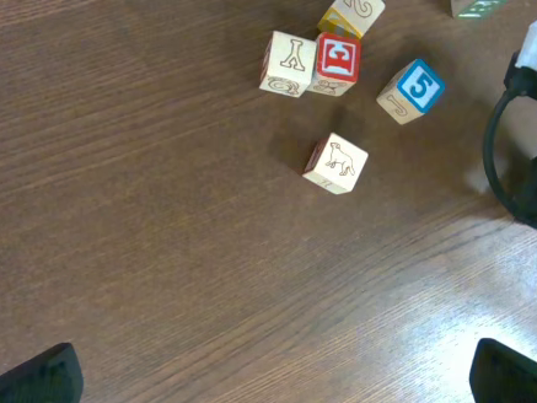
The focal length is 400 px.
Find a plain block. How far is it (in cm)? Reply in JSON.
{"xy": [286, 64], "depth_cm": 26.2}
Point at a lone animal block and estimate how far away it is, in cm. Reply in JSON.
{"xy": [336, 160], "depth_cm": 26.8}
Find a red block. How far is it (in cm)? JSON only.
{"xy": [338, 62], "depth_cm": 27.0}
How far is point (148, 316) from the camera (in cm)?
26.8
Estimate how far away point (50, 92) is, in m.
0.257
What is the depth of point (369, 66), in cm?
30.8
